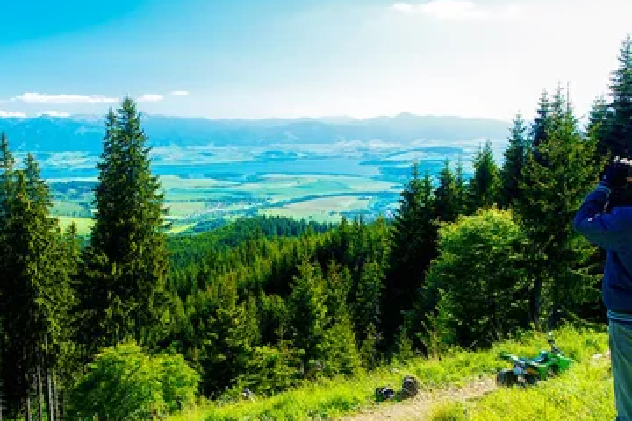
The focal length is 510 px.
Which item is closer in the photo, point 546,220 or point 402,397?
point 402,397

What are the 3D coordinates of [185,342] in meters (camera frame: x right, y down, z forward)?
(-15.72, 15.93, 59.49)

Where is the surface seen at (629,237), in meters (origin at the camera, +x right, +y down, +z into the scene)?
(2.00, 0.19, 3.44)

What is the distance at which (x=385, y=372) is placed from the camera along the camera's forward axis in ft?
41.3

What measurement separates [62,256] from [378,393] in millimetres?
22980

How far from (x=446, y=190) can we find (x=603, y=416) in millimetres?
41044

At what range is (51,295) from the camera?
2528 cm

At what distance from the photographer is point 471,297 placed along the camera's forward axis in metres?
26.0

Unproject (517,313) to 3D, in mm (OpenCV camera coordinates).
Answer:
(10133, 5290, 26527)

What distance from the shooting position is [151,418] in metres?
11.5

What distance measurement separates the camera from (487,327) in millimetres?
25465

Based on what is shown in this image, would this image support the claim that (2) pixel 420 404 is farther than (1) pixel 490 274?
No

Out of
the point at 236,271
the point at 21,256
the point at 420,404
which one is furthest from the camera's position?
the point at 236,271

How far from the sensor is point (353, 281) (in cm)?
6622

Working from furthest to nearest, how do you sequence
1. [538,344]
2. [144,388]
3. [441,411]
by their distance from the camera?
[144,388] → [538,344] → [441,411]

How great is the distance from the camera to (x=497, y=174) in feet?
143

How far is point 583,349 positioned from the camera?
11.8 meters

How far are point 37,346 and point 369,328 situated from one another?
97.2ft

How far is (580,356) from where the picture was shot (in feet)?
37.2

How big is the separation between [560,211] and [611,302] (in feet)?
67.9

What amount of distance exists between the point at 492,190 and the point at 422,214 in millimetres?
7372

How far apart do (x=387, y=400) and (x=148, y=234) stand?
18357 mm

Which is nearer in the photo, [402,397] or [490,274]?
[402,397]
